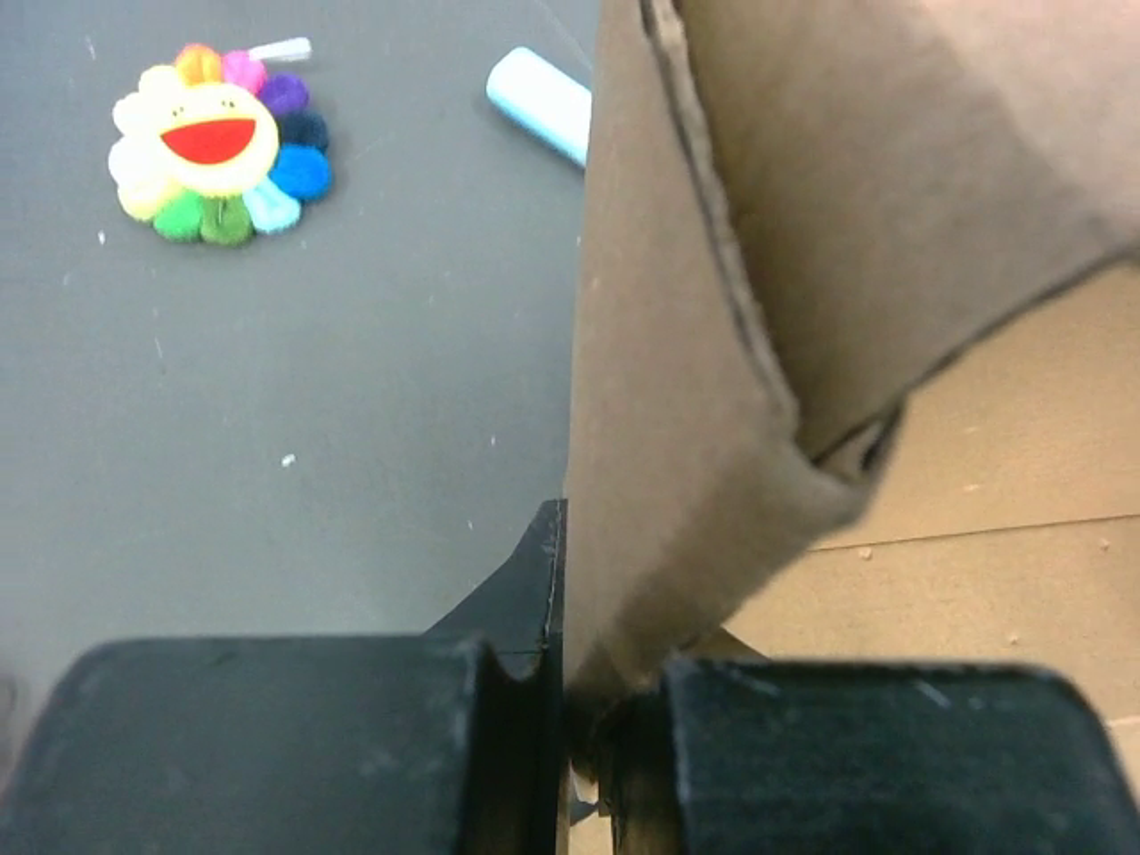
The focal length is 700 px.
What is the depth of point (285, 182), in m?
0.235
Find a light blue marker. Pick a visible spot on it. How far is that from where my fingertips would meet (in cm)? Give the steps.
Where the fingertips would meet: pixel (583, 518), depth: about 14.9 cm
Light blue marker: pixel (544, 98), depth: about 24.7 cm
Ahead = object depth - fingertip depth = 24.7 - 14.9 = 9.8 cm
Right of the fingertips: about -1.3 cm
Down from the fingertips: about -13.7 cm
Total distance = sqrt(ahead^2 + right^2 + down^2) = sqrt(9.8^2 + (-1.3)^2 + (-13.7)^2) = 16.9 cm
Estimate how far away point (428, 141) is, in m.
0.257
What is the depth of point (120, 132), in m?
0.248
